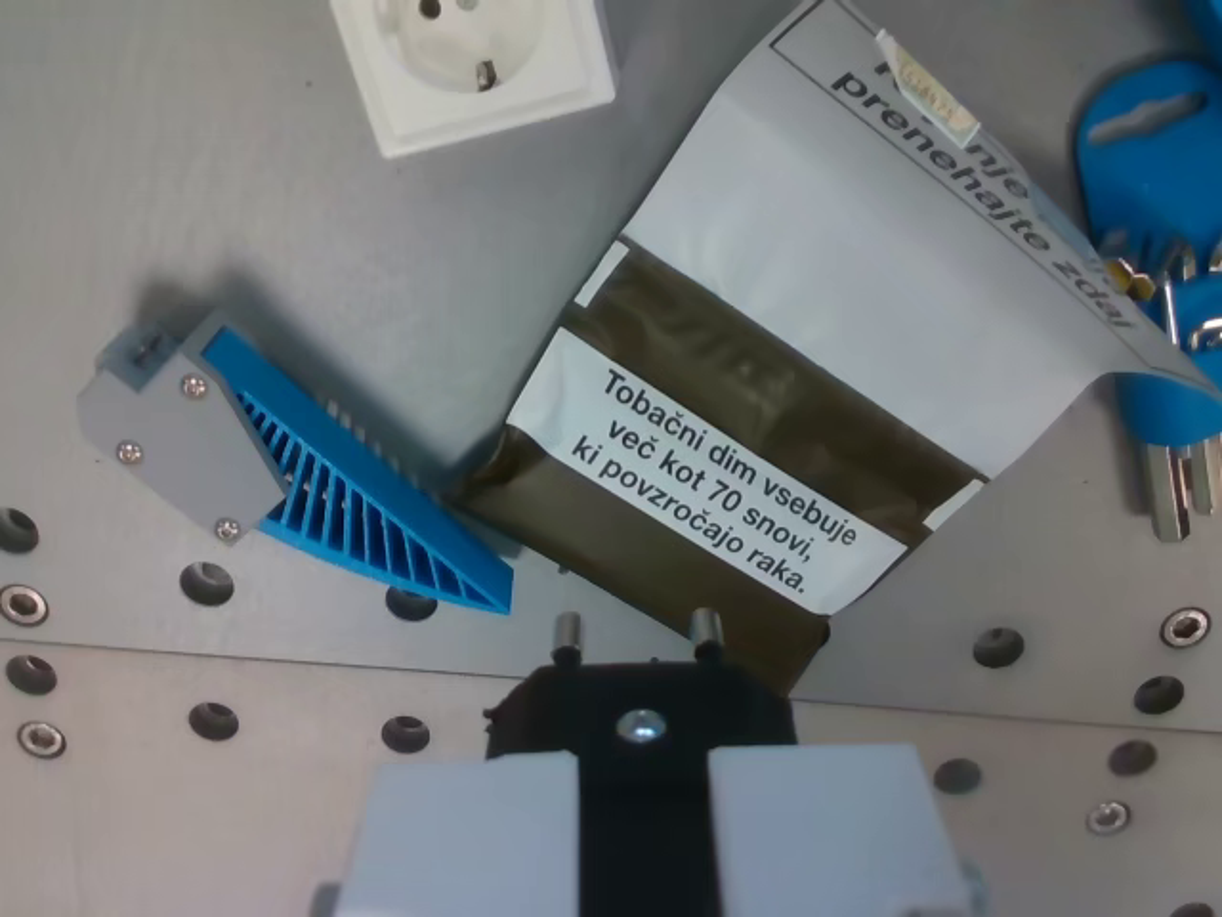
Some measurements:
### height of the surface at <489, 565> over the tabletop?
Approx. 1.7 centimeters.

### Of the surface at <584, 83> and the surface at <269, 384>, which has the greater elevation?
The surface at <584, 83>.

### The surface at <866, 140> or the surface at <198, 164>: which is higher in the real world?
The surface at <866, 140>.

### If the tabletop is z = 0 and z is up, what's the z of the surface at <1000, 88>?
Approx. 0.0 centimeters.

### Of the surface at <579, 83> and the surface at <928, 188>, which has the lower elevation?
The surface at <928, 188>.

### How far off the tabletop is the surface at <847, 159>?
Approx. 2.1 centimeters.

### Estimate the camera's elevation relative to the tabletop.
Approx. 34.4 centimeters.

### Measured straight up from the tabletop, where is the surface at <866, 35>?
Approx. 5.8 centimeters.

